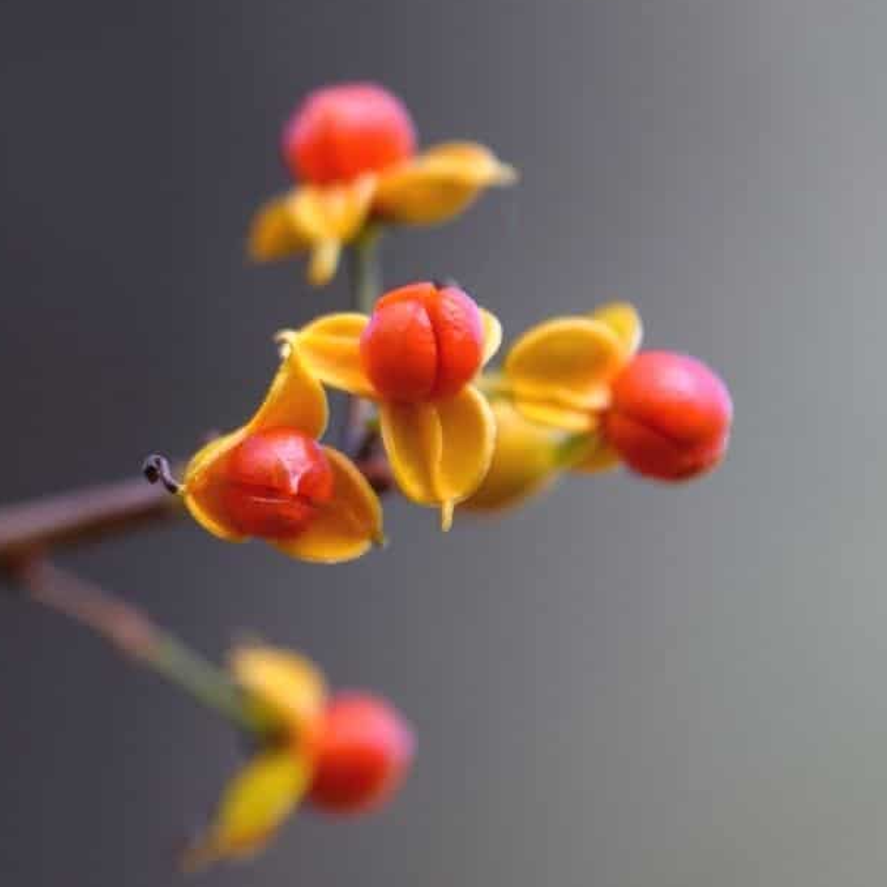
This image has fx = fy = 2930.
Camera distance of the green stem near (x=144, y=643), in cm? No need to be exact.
11 cm
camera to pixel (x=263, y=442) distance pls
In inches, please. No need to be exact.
4 in
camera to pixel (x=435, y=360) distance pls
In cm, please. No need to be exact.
9 cm
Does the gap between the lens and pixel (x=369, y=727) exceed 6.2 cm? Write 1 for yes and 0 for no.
1
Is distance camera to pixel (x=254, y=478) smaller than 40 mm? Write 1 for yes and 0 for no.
0
